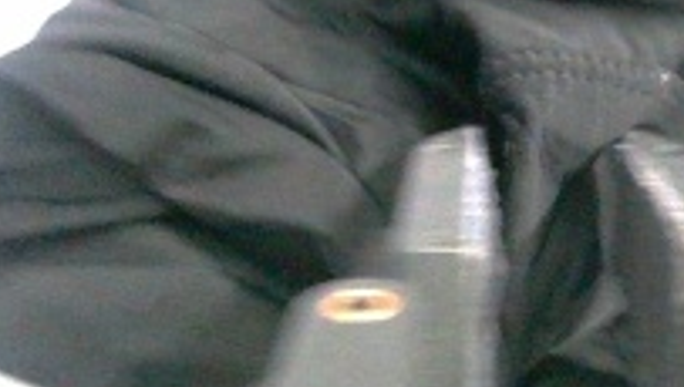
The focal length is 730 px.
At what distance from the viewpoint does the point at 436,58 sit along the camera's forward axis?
16.5 centimetres

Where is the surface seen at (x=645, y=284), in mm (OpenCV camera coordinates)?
(38, 12, 87)

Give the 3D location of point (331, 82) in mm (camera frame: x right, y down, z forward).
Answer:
(-2, -23, 156)

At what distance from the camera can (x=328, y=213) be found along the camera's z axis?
0.118 m

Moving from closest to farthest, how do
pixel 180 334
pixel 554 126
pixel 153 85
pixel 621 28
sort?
1. pixel 180 334
2. pixel 153 85
3. pixel 554 126
4. pixel 621 28

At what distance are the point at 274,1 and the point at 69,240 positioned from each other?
7.1cm

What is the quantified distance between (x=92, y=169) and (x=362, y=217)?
40 mm

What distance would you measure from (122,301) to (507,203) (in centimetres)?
6.8

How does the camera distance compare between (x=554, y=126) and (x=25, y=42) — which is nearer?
(x=25, y=42)

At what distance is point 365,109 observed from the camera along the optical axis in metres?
0.153

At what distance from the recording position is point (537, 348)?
0.392ft

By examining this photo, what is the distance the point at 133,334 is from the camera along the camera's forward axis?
0.106 meters

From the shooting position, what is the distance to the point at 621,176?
0.109 meters

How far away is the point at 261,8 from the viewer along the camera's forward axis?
0.159 m

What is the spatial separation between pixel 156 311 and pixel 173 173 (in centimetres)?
2.3

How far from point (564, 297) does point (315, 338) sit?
0.239ft

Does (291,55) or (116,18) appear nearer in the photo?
(116,18)

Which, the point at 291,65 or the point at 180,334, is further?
the point at 291,65

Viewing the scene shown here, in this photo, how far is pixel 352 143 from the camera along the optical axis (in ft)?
0.464

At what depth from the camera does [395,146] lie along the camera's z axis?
0.145 m

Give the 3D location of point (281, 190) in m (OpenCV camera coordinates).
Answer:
(-0.009, -0.001, 0.122)

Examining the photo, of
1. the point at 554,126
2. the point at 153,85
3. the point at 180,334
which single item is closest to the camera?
the point at 180,334

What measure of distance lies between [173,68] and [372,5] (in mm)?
54
